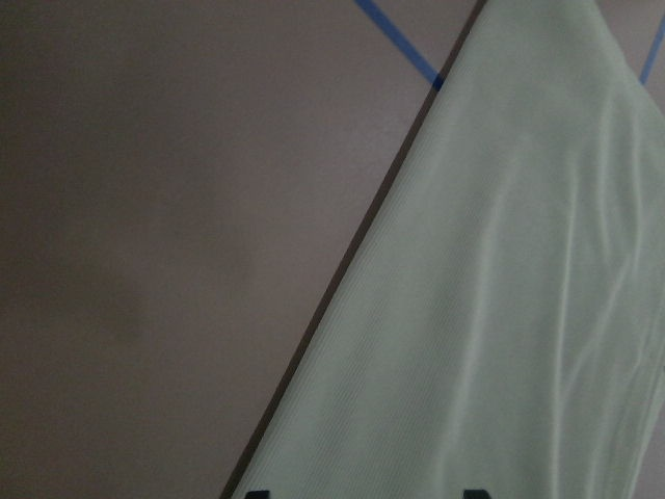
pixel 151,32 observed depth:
8.1 in
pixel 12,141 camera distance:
7.1 in
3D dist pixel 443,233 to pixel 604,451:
8.9 in
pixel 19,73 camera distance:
7.1 in
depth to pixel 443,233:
11.2 in
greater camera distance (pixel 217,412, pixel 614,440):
pixel 614,440
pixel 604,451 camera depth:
14.2 in
